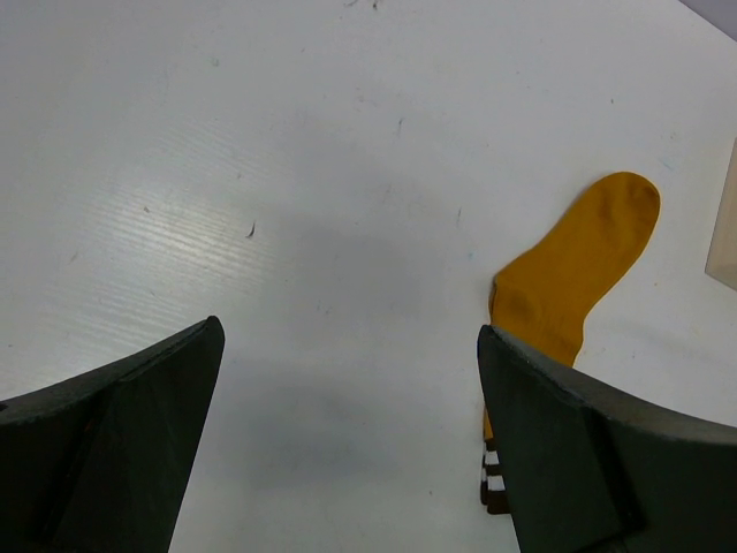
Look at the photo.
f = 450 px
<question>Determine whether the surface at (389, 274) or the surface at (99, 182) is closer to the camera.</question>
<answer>The surface at (99, 182)</answer>
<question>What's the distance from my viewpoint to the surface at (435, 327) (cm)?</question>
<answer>Around 35.8 centimetres</answer>
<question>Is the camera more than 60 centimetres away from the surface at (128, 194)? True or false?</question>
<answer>False</answer>
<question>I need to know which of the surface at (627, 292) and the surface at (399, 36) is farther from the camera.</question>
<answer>The surface at (627, 292)</answer>
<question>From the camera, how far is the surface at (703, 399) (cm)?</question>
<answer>Around 44.6 centimetres</answer>
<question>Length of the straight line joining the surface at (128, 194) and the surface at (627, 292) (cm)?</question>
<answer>Around 42.7 centimetres</answer>
